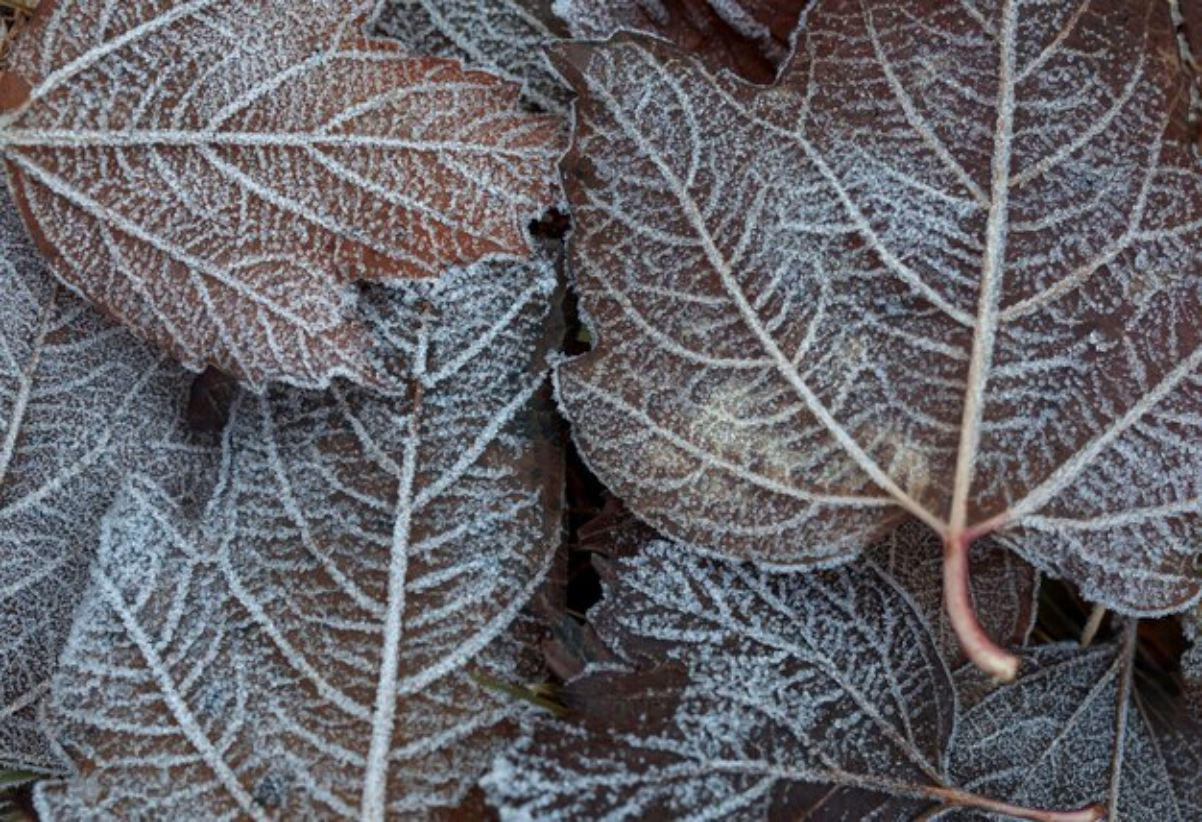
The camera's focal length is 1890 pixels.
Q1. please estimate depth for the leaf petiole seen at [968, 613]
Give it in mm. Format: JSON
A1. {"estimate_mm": 186}

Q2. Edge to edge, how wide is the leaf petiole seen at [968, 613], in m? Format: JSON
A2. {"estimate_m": 0.003}

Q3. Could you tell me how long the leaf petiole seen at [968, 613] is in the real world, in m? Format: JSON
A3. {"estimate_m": 0.015}

